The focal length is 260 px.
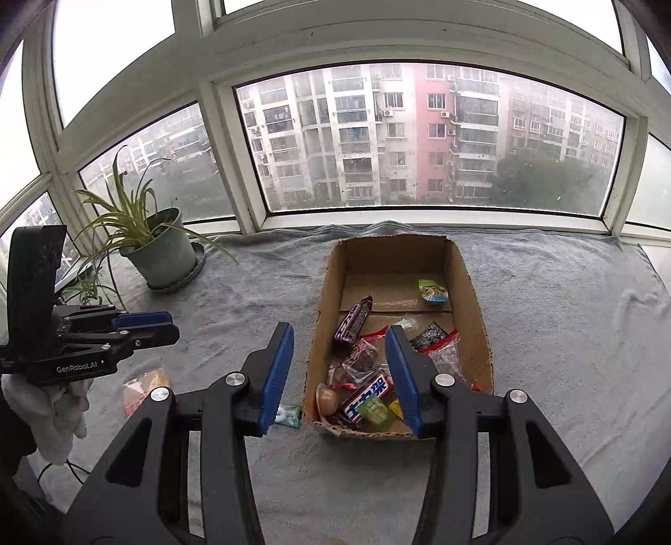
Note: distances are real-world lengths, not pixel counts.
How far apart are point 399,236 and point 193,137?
452 mm

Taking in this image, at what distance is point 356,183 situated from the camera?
0.476 meters

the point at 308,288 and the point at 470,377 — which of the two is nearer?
the point at 470,377

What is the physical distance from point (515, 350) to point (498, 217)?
293mm

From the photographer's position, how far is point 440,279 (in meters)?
0.363

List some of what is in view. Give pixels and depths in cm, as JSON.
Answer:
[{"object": "box", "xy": [474, 302], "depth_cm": 25.8}, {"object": "potted plant", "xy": [162, 256], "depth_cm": 38.8}]

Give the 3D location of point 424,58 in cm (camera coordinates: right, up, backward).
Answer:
(13.4, 31.7, -28.5)

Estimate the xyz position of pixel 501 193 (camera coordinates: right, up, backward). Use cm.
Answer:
(33.2, 14.5, -43.0)

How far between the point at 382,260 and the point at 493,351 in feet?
0.678

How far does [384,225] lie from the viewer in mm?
459

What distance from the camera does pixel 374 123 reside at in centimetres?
39.3

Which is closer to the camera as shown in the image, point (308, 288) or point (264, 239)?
point (308, 288)

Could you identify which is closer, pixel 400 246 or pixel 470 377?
pixel 470 377

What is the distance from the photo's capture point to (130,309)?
0.408 metres

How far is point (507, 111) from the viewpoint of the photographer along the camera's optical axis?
0.322 m

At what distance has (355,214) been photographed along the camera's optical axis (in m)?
0.505

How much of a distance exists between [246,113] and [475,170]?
441 millimetres

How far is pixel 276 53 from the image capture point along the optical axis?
10.63 inches
